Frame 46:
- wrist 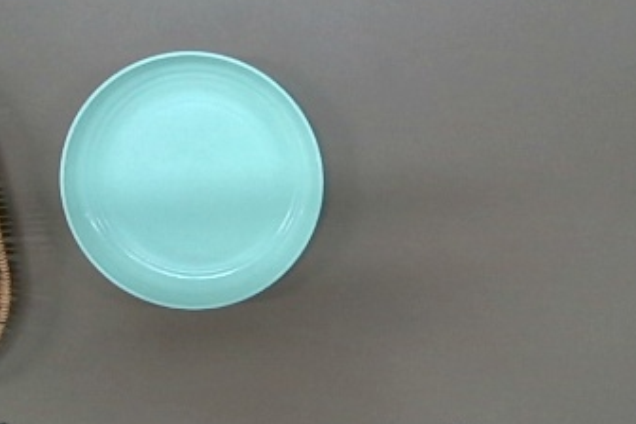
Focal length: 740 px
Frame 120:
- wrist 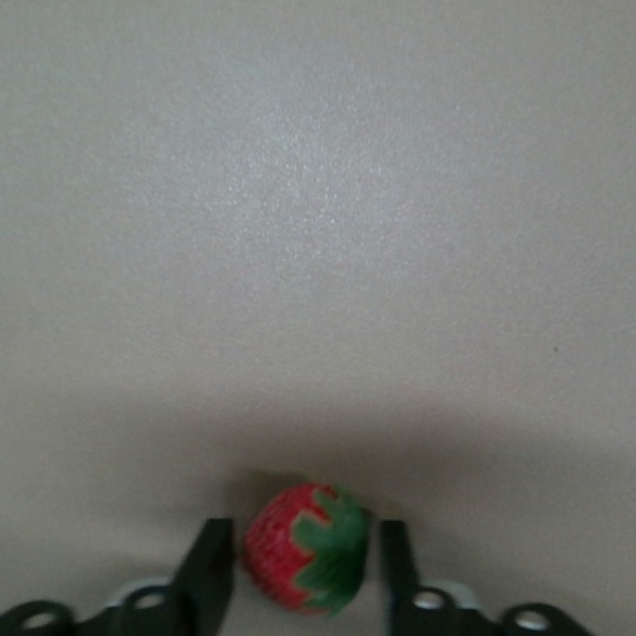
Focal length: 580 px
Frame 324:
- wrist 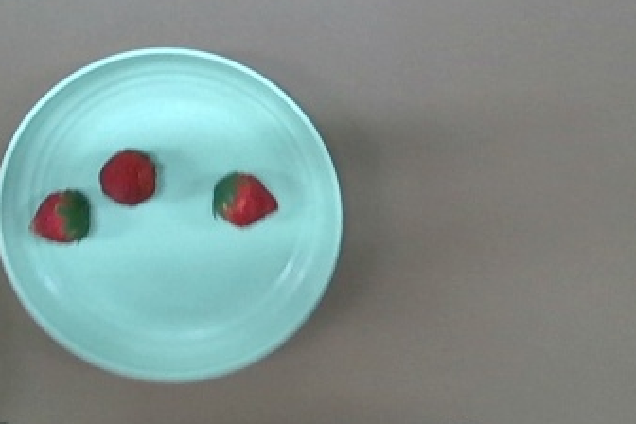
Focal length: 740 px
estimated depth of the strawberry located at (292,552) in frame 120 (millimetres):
131
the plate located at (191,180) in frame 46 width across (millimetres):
199
